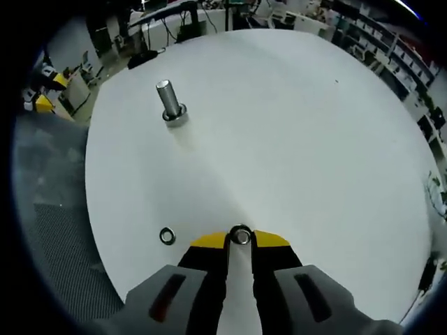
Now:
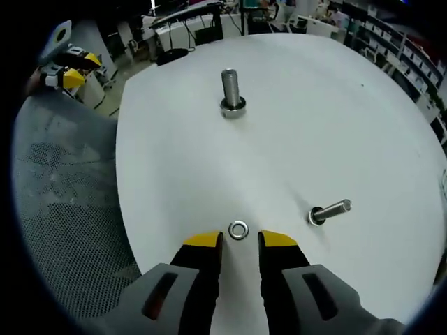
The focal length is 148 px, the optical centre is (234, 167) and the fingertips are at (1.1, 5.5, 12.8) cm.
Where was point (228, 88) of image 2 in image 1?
[165, 100]
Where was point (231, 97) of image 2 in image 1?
[170, 107]
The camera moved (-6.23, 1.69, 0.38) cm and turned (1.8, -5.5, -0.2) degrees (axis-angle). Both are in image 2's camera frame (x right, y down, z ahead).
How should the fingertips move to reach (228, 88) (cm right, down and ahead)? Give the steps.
Match in image 1: (165, 100)
Lens distortion: too large to triangulate
Depth by eye ≈ 16.4 cm
Right of the camera ≈ -0.8 cm
Down from the camera ≈ -9.6 cm
Offset = (right, down, depth) - fingertips = (-0.8, -9.6, 16.4) - (1.1, 5.5, 12.8) = (-1.9, -15.1, 3.6) cm
Would closing now pinch that exact spot? no
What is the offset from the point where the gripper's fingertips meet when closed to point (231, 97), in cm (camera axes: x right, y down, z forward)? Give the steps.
Match in image 1: (170, 107)
Lens distortion: too large to triangulate
Depth by eye ≈ 17.5 cm
Right of the camera ≈ -0.4 cm
Down from the camera ≈ -9.0 cm
Offset = (right, down, depth) - fingertips = (-0.4, -9.0, 17.5) - (1.1, 5.5, 12.8) = (-1.5, -14.5, 4.7) cm
Would closing now pinch that exact spot? no
